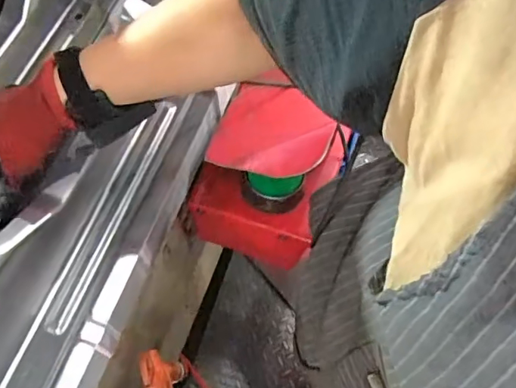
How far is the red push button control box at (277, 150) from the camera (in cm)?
59.6
